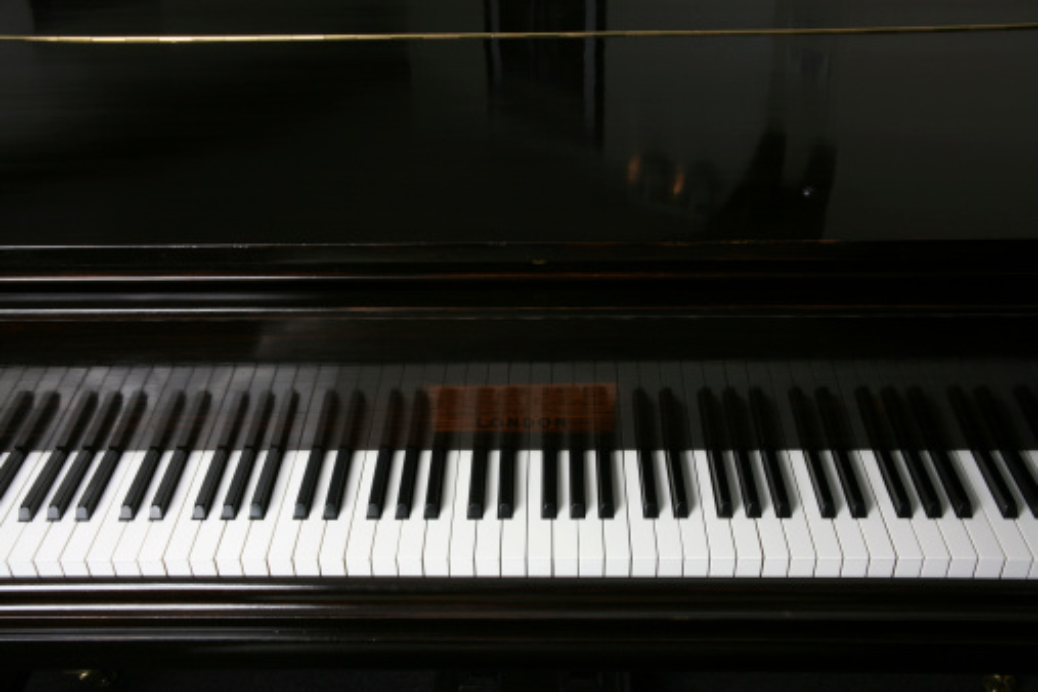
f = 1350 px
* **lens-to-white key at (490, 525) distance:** 132 centimetres
